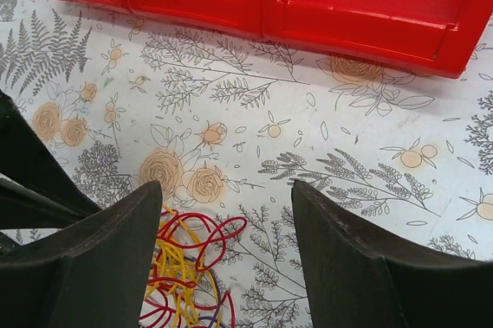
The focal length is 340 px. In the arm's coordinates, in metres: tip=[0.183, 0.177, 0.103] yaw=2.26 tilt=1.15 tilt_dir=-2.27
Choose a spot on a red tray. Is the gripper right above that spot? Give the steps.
Red tray: at (405, 0)
Where the gripper would land: (278, 203)
Gap right in the image ≈ 0.092 m
Gap up in the image ≈ 0.132 m
Image right, in the arm's axes = (cos(yaw), sin(yaw)) = (cos(2.26), sin(2.26)) = (-0.636, 0.772)
Image up, in the arm's axes = (-sin(yaw), cos(yaw)) = (-0.772, -0.636)
Move = gap right × image right + gap up × image up = 0.092 × (-0.636, 0.772) + 0.132 × (-0.772, -0.636) = (-0.160, -0.013) m
New position = tip + move = (0.183, 0.177) + (-0.160, -0.013) = (0.023, 0.164) m
Distance to move = √((-0.160)² + (-0.013)²) = 0.161 m
Lined up (within 0.02 m)? 0.161 ≥ 0.02, so no
